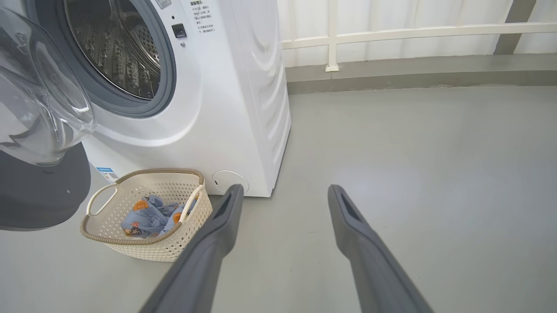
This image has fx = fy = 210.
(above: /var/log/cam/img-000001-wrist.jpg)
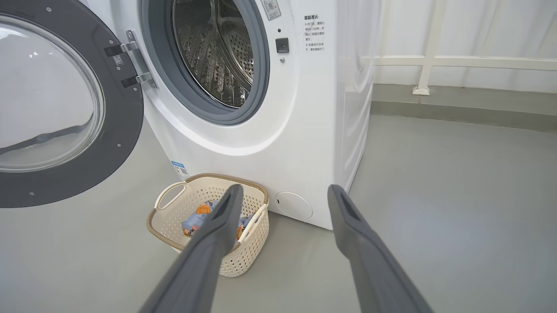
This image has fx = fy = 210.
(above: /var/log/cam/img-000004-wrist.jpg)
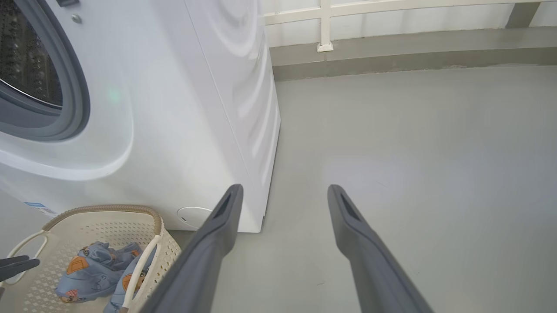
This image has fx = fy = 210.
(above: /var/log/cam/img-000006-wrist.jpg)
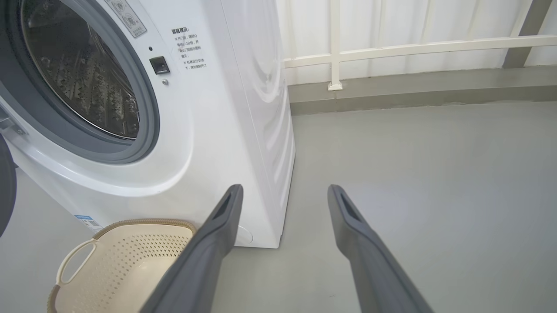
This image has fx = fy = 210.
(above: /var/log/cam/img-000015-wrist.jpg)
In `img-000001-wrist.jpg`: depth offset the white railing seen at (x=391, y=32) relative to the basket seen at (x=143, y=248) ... 57 cm.
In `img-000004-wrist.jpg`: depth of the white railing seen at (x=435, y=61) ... 91 cm.
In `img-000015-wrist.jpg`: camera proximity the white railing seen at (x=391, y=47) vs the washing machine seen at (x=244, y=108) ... The washing machine.
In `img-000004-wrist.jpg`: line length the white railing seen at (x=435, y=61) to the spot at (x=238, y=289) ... 114 cm.
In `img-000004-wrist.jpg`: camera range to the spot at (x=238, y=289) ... 47 cm.
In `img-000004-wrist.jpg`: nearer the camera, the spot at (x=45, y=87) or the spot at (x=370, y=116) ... The spot at (x=45, y=87).
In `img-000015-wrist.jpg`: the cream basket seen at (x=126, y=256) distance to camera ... 53 cm.
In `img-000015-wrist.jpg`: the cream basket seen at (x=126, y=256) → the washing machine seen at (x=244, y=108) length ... 51 cm.
